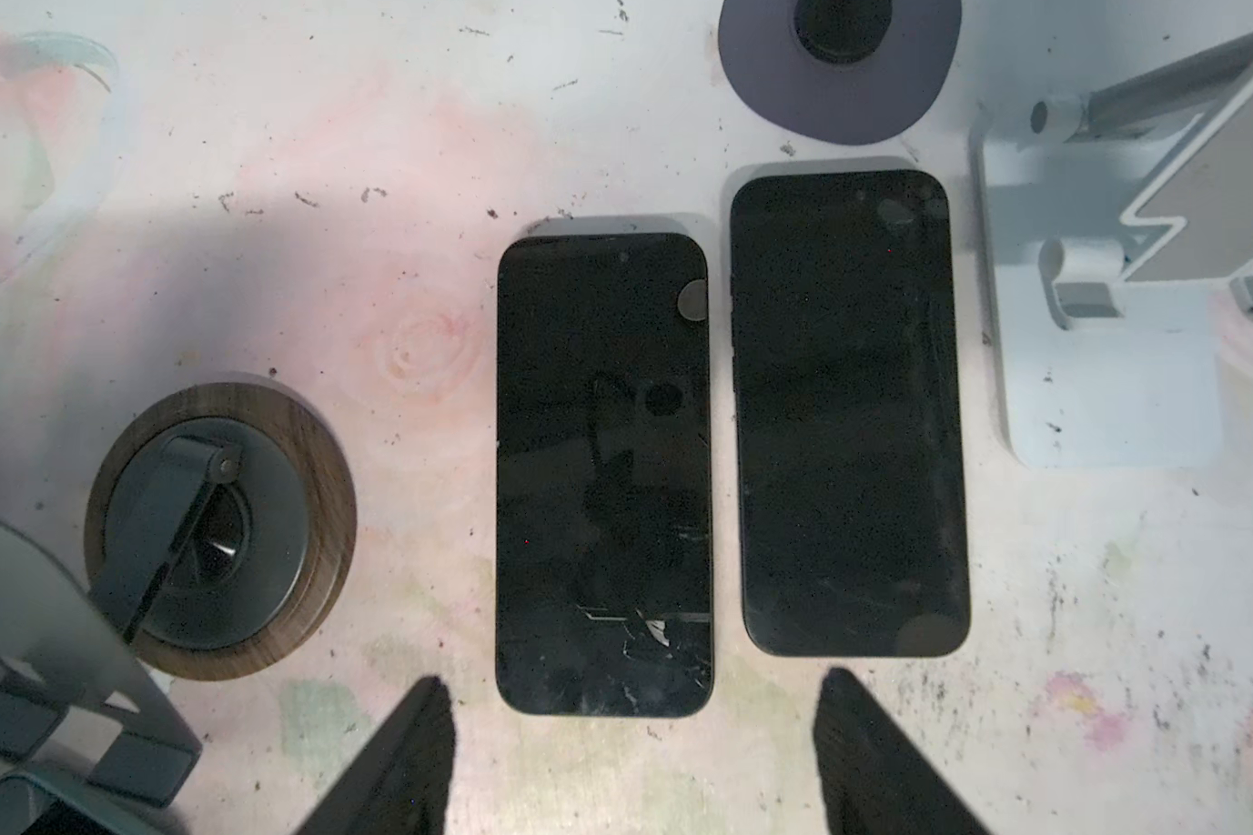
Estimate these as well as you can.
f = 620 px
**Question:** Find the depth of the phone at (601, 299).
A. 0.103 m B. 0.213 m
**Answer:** B

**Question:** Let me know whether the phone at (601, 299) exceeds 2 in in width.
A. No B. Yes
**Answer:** B

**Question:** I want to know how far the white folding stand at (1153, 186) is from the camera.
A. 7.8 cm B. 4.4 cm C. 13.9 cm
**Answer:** C

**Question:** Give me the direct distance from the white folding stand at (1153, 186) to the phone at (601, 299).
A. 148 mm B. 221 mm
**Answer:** A

